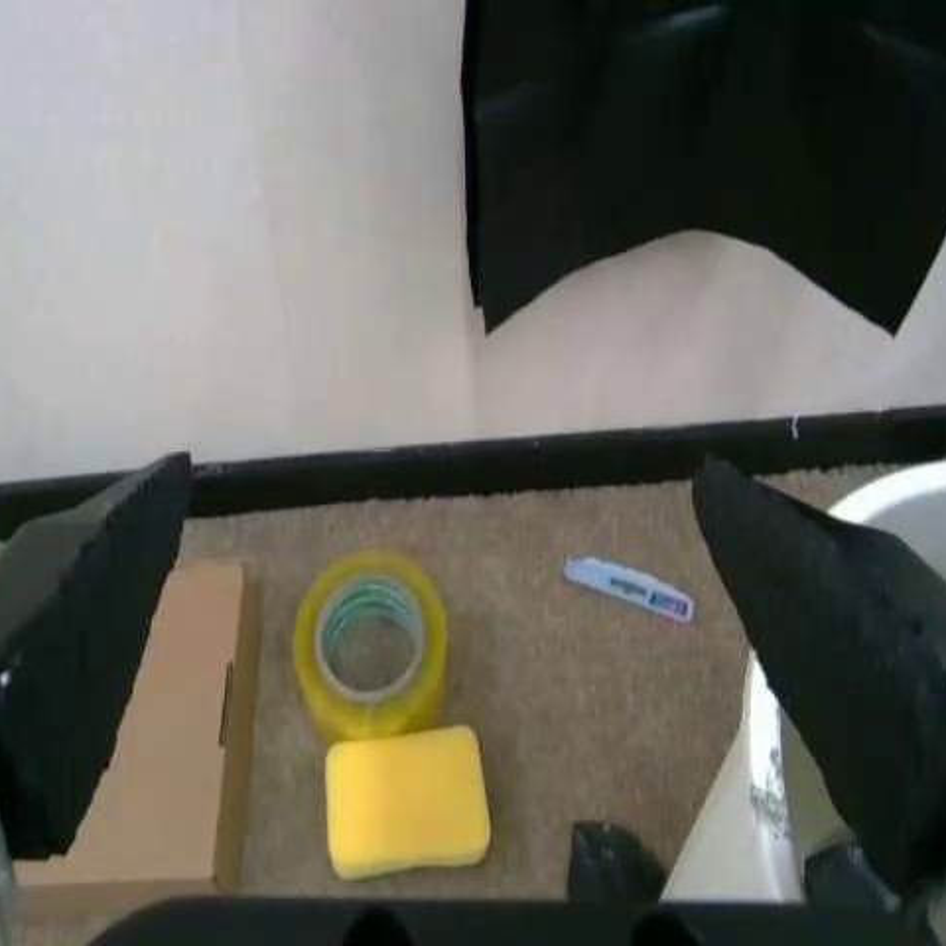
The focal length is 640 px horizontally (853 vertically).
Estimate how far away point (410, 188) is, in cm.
43.4
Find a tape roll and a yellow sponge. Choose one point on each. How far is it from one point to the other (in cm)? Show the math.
Tape roll: at (383, 586), depth ≈ 52.8 cm
Yellow sponge: at (405, 797), depth ≈ 45.0 cm
Offset in the image plane ≈ 10.3 cm
Depth offset = 52.8 - 45.0 = 7.8 cm
Total distance = √(offset in the image plane² + depth offset²) = √(10.3² + 7.8²) = 12.9 cm
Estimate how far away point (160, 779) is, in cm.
43.6
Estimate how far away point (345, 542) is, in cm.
59.3
